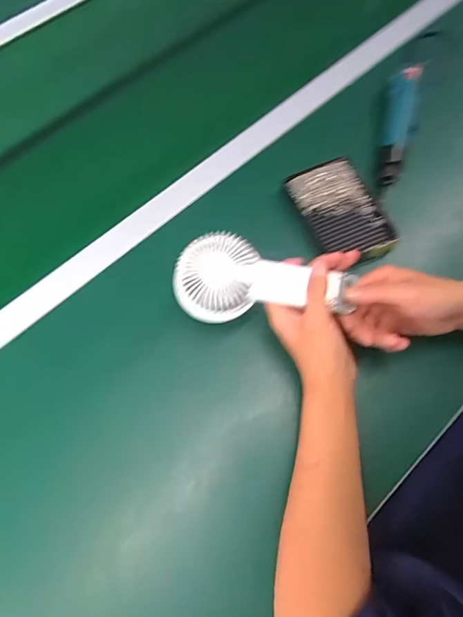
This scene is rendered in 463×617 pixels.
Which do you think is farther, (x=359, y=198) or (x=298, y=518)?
(x=359, y=198)

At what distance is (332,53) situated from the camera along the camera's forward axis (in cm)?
107.4

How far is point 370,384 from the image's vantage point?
457mm

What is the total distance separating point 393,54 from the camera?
0.62 meters

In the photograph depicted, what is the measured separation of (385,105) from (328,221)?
0.660ft

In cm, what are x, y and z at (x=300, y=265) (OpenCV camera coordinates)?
(7.1, -4.4, 42.3)

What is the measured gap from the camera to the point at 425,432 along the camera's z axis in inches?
17.07

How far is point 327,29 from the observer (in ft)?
3.20

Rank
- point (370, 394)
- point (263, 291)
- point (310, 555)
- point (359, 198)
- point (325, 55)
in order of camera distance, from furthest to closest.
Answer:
point (325, 55) > point (359, 198) > point (370, 394) > point (263, 291) > point (310, 555)

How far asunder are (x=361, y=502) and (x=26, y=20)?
2.727 ft

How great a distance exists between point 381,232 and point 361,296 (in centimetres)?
14.7

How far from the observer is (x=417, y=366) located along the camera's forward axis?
0.45 metres

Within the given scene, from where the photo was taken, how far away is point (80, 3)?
693mm

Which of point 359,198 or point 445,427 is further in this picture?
point 359,198

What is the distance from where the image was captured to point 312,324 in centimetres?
38.9

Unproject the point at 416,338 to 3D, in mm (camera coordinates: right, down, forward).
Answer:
(203, 33, 452)

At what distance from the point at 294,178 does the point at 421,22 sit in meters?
0.39

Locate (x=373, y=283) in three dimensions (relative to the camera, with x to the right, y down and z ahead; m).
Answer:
(0.141, -0.025, 0.410)

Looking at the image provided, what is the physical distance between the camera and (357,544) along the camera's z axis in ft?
1.13

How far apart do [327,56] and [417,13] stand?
18.08 inches

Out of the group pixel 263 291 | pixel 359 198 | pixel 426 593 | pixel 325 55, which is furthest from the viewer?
pixel 325 55

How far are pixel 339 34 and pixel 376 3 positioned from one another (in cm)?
14.2

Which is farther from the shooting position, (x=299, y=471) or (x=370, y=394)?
(x=370, y=394)
